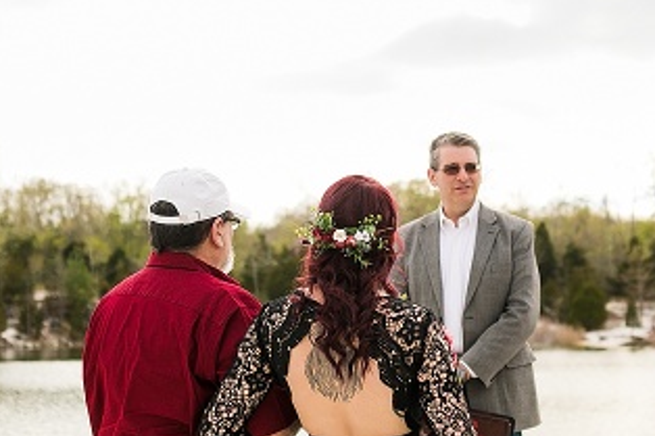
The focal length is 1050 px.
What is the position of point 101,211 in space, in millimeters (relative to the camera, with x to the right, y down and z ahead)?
(-12219, -342, 58111)

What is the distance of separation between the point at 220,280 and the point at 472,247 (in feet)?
4.64

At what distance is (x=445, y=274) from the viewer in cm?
386

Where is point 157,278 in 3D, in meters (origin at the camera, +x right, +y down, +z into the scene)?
(-0.41, 0.15, 2.59)

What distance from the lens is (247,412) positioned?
2.46 metres

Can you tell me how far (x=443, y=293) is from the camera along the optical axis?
12.6ft

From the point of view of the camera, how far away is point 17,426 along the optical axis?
16.2 meters

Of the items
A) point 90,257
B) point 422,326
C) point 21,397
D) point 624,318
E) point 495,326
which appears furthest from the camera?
point 90,257

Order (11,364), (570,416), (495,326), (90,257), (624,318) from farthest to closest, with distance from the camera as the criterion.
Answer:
(90,257) → (624,318) → (11,364) → (570,416) → (495,326)

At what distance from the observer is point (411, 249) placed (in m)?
3.90

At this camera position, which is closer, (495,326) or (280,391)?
(280,391)

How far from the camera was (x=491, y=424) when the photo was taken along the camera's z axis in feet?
10.7

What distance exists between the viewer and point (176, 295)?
257 centimetres

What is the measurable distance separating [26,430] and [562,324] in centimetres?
2439

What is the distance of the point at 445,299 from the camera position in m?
3.84

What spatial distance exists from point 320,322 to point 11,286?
40.0 m

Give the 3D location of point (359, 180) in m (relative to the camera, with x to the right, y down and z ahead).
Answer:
(0.08, -0.09, 2.51)

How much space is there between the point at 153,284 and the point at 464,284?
1.54 meters

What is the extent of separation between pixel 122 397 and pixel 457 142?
169cm

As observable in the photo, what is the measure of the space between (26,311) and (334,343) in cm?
3773

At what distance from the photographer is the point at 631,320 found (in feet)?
120

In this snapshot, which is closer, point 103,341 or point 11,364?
point 103,341

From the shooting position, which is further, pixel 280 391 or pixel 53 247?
pixel 53 247
